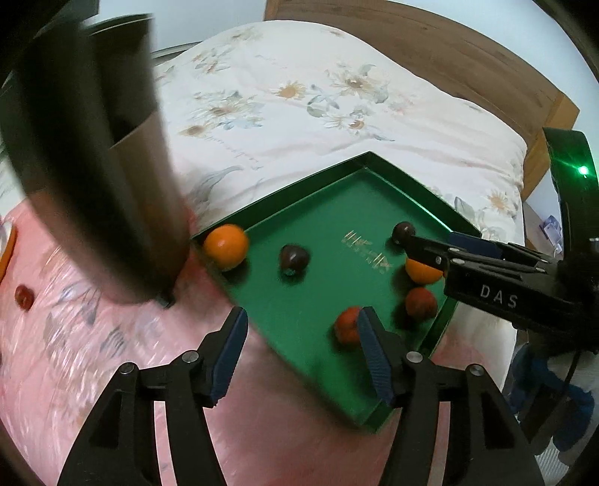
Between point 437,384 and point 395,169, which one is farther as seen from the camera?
point 395,169

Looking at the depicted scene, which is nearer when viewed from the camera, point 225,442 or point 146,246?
point 225,442

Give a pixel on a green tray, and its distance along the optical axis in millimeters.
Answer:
(369,155), 335 millimeters

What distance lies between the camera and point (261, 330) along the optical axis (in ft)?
0.53

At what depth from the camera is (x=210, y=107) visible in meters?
0.41

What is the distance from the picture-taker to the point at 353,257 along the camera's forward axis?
0.782 feet

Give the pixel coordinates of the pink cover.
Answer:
(94, 355)

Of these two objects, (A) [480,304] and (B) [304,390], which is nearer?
(A) [480,304]

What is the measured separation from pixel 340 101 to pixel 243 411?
2.003 ft

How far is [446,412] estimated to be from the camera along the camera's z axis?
5.60 inches

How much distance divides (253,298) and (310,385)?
89 mm

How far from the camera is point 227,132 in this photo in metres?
0.34

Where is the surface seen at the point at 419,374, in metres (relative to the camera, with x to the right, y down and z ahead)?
(0.039, 0.041, 0.061)

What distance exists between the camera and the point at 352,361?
174mm

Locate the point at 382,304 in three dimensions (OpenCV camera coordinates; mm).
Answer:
(79, 51, 209)

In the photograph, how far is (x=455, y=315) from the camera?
0.684 feet

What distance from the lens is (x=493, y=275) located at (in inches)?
3.11

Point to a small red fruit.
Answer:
(24,297)

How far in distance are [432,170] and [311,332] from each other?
1.233 feet

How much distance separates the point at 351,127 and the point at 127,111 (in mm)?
421

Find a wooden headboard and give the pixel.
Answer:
(449, 49)

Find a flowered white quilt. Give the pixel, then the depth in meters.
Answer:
(300, 94), 0.469 meters
